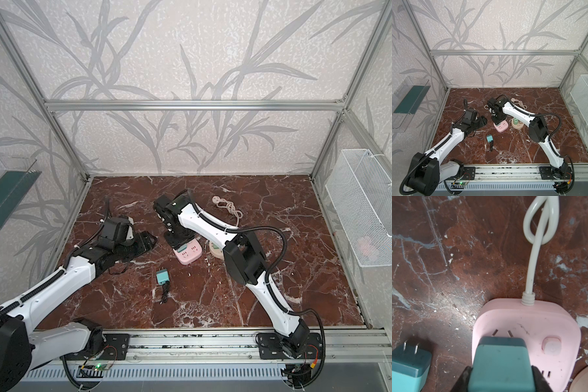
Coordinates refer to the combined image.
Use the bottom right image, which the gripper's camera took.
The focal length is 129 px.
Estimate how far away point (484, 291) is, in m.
0.134
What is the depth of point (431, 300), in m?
0.141
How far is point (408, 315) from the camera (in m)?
0.148
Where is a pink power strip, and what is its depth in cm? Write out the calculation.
Pixel: (529, 325)
Opposite edges: (477, 318), (576, 357)
Size in pixels = √((576 - 477)² + (357 - 318)²) = 106 px
Real size ≈ 9.6 cm
Depth = focal length · real size / size in pixels = 129 · 9.6 / 106 = 11.7 cm
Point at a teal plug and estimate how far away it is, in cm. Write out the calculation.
Pixel: (500, 371)
Opposite edges: (470, 374), (532, 374)
Size in pixels = 532 - 470 = 62 px
Real size ≈ 3.9 cm
Depth = focal length · real size / size in pixels = 129 · 3.9 / 62 = 8.1 cm
